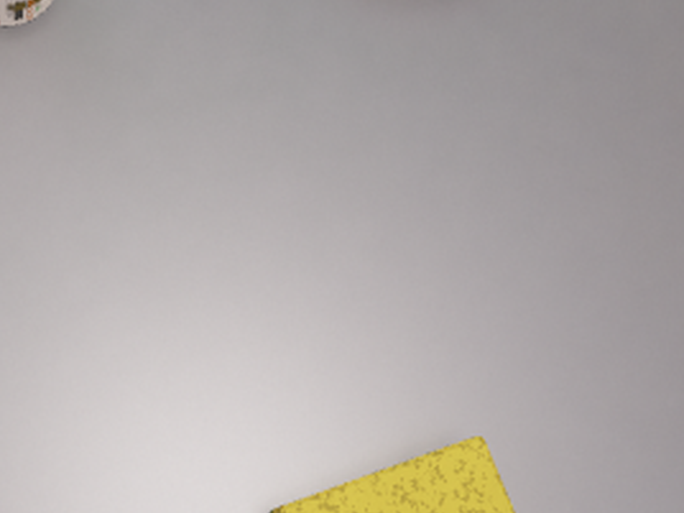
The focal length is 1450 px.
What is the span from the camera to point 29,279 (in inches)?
26.84

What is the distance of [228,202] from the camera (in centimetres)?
71.4

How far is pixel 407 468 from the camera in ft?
2.201

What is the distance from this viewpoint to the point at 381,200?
2.401 ft

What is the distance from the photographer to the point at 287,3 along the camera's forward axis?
74.5 centimetres
